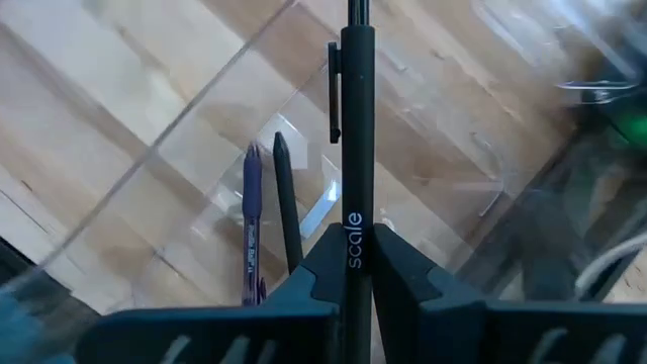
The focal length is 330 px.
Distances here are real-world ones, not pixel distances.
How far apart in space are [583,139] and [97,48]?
1.033 feet

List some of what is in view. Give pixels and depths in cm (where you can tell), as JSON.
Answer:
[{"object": "clip", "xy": [334, 93]}, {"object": "black pen", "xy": [356, 120], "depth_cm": 9.4}, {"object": "purple pen", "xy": [253, 218], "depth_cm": 19.7}]

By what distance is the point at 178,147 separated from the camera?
0.20 metres

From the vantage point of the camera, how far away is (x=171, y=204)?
200 mm

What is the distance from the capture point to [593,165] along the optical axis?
0.674 feet

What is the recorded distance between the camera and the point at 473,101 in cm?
22.3

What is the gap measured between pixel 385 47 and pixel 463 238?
0.14 metres

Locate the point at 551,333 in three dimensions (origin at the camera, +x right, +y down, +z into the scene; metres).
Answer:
(0.024, 0.016, 0.035)

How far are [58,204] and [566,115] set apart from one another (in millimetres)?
336

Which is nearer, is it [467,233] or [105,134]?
[105,134]

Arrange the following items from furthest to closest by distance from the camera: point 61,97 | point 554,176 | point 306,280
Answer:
point 554,176 > point 61,97 > point 306,280

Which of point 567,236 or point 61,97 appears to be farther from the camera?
point 567,236

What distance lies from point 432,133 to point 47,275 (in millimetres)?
252

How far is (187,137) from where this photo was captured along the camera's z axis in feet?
0.66

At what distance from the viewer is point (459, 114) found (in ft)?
0.73

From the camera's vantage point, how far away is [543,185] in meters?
0.22

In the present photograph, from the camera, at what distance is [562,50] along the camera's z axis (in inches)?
9.08

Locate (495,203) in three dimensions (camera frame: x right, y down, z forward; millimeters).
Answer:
(113, 14, 223)
